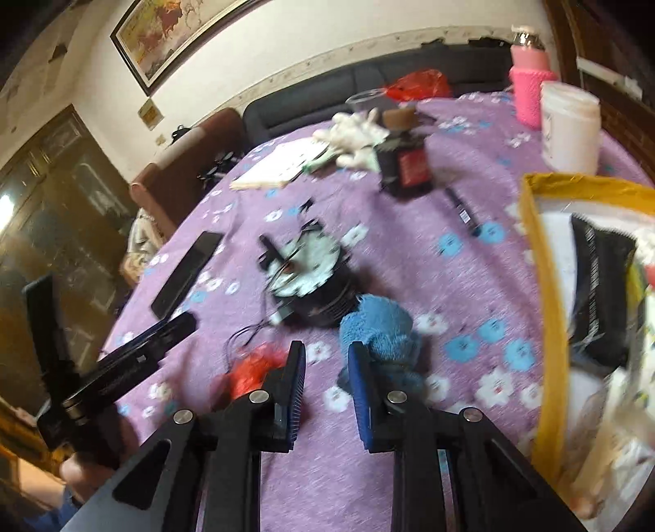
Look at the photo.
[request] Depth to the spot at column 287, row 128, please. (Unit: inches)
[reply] 52 in.
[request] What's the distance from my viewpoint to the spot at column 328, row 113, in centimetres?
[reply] The spot at column 328, row 113 sits about 120 cm away.
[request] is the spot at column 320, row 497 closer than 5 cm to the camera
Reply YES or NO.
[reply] NO
